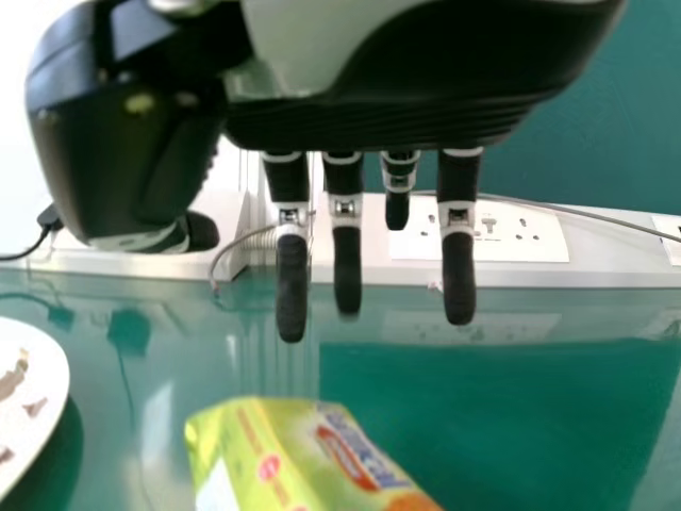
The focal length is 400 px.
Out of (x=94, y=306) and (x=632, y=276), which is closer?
(x=94, y=306)

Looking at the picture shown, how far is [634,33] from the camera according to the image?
0.48 meters

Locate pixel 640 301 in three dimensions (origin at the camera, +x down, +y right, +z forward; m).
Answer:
(0.054, 0.323, 0.402)

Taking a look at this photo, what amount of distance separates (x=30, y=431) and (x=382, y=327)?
0.25m

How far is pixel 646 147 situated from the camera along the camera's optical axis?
0.52 m

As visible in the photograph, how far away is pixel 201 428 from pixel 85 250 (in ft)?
1.42

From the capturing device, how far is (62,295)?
341mm

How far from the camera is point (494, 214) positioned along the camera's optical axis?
1.620ft

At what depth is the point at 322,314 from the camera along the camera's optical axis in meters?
0.34

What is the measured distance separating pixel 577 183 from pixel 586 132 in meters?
0.08

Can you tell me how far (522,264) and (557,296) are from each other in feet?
0.18

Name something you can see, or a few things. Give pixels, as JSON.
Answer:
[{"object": "packet", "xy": [303, 458]}]

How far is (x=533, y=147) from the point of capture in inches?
20.48

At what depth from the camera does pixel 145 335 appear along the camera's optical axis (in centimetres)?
27.6

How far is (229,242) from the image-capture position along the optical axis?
0.45 m

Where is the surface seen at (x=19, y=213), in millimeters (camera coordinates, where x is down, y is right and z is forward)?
(-61, -496, 451)

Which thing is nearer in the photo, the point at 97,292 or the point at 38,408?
the point at 38,408

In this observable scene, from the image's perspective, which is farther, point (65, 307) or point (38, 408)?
point (65, 307)
